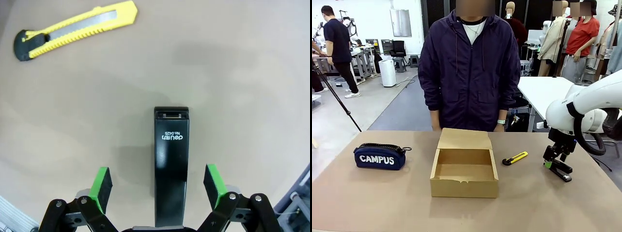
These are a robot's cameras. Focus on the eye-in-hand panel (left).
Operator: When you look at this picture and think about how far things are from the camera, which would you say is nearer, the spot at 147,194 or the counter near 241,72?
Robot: Should be the counter near 241,72.
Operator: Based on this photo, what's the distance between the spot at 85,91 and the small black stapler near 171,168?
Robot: Roughly 11.1 cm.
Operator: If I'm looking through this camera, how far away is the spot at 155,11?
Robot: Roughly 13.8 cm.
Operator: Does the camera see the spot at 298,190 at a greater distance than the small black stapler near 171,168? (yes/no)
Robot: yes
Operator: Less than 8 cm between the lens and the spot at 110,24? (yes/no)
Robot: no
